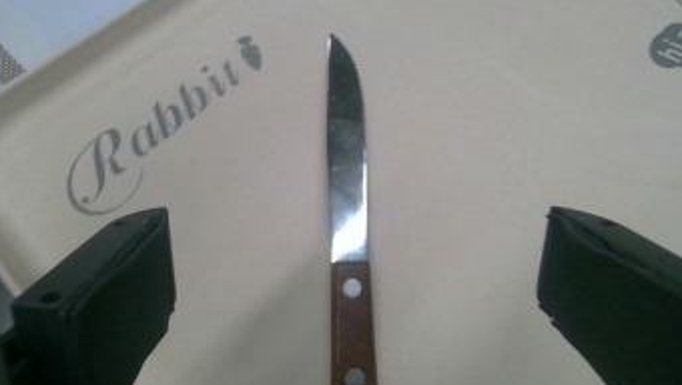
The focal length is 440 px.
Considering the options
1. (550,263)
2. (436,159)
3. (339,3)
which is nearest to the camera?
(550,263)

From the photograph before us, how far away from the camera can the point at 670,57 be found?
206 millimetres

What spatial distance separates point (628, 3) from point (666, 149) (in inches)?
3.20

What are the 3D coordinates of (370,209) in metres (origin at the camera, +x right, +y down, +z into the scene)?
(0.011, 0.006, 0.165)

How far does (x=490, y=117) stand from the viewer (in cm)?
18.6

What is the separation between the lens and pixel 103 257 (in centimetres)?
6.9

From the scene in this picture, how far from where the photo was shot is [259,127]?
6.95 inches

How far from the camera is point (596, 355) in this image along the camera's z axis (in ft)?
0.27

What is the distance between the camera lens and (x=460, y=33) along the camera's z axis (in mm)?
205

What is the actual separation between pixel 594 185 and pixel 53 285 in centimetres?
18.3

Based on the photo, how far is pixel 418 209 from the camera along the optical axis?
166 mm

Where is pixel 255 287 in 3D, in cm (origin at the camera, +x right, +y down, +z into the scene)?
(-3.0, 3.3, 14.9)

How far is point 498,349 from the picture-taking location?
0.15m

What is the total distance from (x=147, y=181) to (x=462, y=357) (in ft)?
0.43

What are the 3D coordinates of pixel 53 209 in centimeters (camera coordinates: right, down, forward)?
(-10.8, 0.6, 15.5)

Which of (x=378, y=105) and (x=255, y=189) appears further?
(x=378, y=105)

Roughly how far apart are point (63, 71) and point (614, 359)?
0.21 meters

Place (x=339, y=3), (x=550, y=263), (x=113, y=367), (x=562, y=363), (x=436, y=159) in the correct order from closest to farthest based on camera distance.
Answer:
(x=113, y=367) < (x=550, y=263) < (x=562, y=363) < (x=436, y=159) < (x=339, y=3)

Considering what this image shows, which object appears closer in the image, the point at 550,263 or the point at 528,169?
the point at 550,263

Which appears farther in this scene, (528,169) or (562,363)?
(528,169)

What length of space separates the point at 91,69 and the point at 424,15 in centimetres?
15.2

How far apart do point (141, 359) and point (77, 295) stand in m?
0.02

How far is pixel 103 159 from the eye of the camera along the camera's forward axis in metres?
0.17
